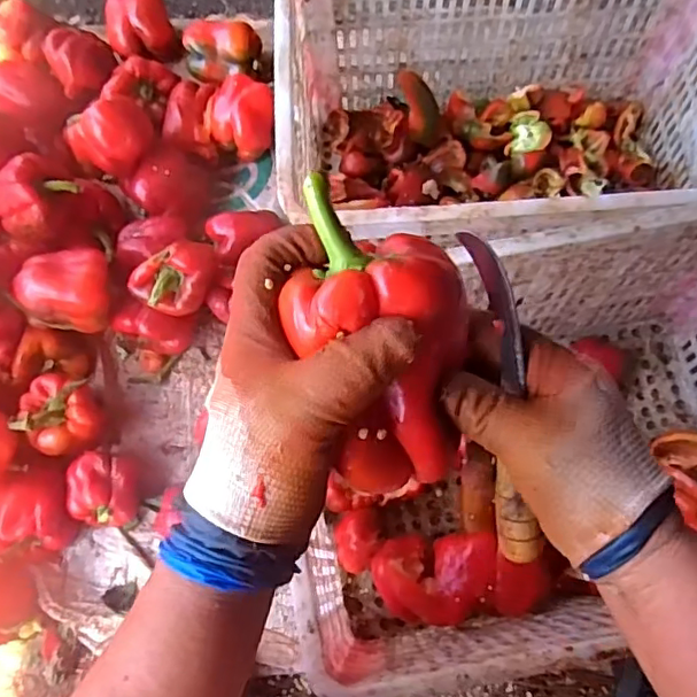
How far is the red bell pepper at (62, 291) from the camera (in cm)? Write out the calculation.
Edges: (12, 290), (111, 290)
Actual span ≈ 11.7 cm
Span in pixels = 111 - 12 = 99 px
Focal length ≈ 640 px
Distance = focal length * actual span / span in pixels = 640 * 11.7 / 99 = 75.6 cm
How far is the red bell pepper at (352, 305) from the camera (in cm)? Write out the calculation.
Edges: (314, 172), (405, 493)
Actual span ≈ 15.2 cm
Span in pixels = sqrt((405 - 314)^2 + (493 - 172)^2) = 334 px
Distance = focal length * actual span / span in pixels = 640 * 15.2 / 334 = 29.1 cm
